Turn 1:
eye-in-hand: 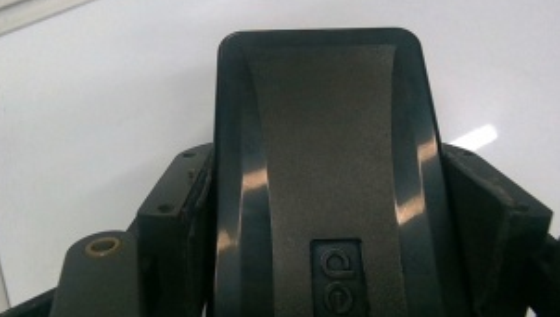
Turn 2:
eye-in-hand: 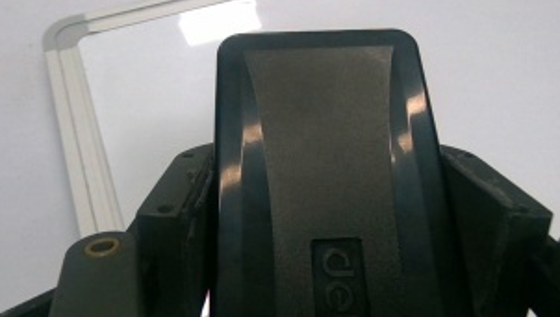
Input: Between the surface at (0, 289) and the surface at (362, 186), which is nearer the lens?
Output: It's the surface at (362, 186).
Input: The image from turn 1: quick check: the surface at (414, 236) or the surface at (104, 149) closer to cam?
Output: I'd say the surface at (414, 236).
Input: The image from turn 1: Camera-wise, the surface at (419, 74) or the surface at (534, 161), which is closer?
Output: The surface at (419, 74) is closest.
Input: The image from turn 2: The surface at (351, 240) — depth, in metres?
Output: The surface at (351, 240) sits about 0.079 meters away.
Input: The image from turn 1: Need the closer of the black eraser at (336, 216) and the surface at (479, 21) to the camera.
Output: The black eraser at (336, 216) is closer to the camera.
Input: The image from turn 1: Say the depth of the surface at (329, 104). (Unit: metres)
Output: Looks like 0.092 meters.
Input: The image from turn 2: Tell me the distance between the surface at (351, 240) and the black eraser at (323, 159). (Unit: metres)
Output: Roughly 0.018 meters.
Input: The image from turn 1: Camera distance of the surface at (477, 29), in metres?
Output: 0.141 meters from the camera.
